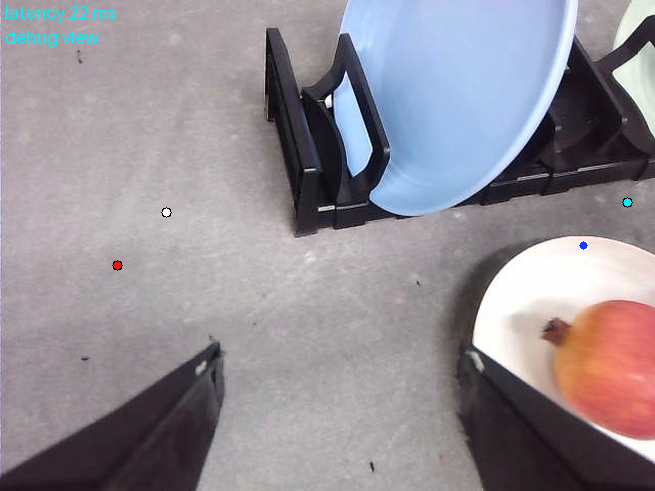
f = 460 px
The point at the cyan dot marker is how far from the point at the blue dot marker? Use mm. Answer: Roughly 91 mm.
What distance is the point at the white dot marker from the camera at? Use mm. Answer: 336 mm, roughly.
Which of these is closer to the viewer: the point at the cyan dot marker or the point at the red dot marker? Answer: The point at the red dot marker is nearer.
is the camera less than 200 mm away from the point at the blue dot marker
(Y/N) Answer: N.
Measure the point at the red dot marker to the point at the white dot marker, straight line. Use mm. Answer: About 50 mm.
